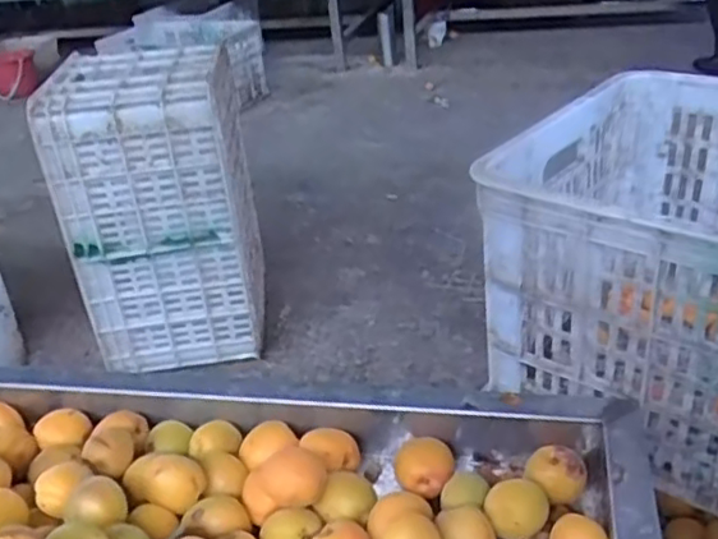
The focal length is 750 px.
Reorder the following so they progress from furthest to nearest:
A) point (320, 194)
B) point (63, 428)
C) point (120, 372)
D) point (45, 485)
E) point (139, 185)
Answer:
point (320, 194), point (120, 372), point (139, 185), point (63, 428), point (45, 485)

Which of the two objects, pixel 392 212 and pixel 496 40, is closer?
pixel 392 212

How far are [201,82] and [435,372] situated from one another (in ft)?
2.026

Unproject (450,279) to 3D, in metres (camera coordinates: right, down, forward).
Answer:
(0.186, 0.020, 1.521)

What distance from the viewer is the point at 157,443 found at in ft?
1.943

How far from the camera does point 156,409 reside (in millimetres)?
612

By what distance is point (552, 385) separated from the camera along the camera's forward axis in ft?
2.362

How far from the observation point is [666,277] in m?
0.586

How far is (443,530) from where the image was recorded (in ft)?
1.559

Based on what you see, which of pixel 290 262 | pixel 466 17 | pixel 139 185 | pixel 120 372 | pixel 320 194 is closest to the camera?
pixel 139 185

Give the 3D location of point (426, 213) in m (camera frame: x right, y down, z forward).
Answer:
(0.155, -0.128, 1.722)

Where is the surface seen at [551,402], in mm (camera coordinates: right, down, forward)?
(140, 97, 542)

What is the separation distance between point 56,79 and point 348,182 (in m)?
0.907

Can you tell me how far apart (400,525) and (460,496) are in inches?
2.48

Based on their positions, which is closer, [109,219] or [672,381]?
[672,381]

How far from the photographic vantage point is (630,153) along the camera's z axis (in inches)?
34.79

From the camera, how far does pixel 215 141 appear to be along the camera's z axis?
42.35 inches

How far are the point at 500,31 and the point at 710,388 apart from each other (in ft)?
7.196

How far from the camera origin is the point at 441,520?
0.481m

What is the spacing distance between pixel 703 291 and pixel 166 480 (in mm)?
421

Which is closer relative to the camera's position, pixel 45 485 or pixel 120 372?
pixel 45 485

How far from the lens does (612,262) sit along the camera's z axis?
2.010 feet

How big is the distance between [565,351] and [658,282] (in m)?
0.129
